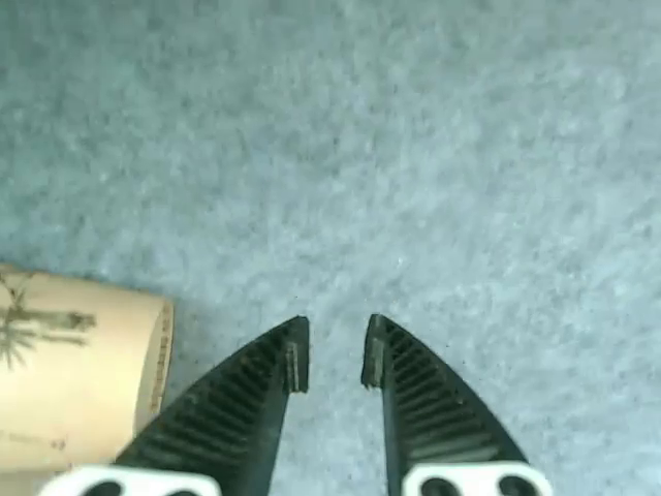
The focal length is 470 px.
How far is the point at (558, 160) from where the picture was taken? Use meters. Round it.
I'd estimate 0.16 meters.
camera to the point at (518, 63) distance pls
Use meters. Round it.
It's about 0.15 meters away.
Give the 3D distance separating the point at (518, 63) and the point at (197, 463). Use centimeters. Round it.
Close to 15 centimeters.
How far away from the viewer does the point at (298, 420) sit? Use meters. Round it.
Somewhere near 0.21 meters.
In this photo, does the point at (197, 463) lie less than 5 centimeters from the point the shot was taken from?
no
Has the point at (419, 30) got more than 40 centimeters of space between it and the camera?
no
